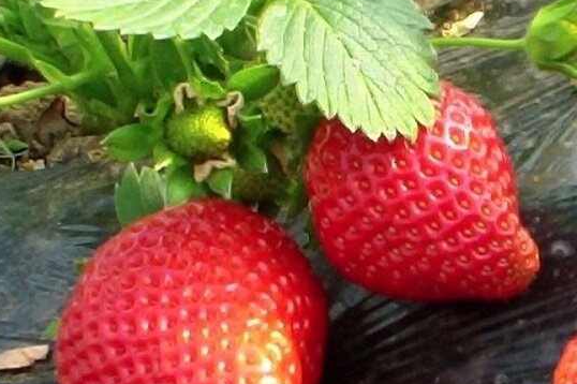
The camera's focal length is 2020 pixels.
Depth of the second red strawberry @ 423,208 from the viewer? (Unit: cm) Return JSON.
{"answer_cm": 34.7}
camera to the surface at 219,292 distance pls
(Unit: cm) Return JSON.
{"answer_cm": 34.2}
The ripe red strawberry @ 193,340 — depth? (Unit: cm) Return JSON.
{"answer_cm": 33.5}
